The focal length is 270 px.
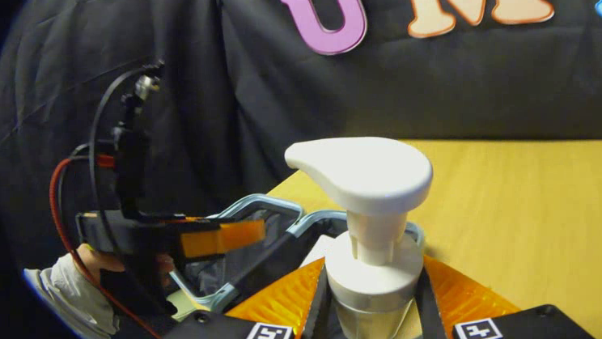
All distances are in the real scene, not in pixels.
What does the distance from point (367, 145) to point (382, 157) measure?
0.011 metres

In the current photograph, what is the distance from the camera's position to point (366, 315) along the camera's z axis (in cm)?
11.6

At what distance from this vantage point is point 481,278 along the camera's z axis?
291 mm

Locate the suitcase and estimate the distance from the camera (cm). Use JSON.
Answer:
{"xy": [260, 201], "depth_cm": 63.5}

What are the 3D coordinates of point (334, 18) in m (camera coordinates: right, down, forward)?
(0.075, -0.532, 0.678)

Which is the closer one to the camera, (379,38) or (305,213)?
(305,213)

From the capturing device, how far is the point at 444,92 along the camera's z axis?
0.614 m

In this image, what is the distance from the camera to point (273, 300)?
0.104 meters

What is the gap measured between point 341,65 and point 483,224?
0.671m

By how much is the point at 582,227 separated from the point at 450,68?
22.11 inches

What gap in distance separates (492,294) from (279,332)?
88mm

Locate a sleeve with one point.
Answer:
[72,294]

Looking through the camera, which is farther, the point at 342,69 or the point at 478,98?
the point at 342,69

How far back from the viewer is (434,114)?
26.56 inches

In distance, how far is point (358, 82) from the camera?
0.767 meters

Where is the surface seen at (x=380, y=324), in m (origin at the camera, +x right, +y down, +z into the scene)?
(0.039, 0.108, 0.126)

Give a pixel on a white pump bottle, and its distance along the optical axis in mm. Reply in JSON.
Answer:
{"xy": [373, 281], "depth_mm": 101}

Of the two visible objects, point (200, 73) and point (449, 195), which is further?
point (200, 73)

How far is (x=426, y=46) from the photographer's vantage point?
1.855 feet

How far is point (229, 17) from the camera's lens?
921 millimetres
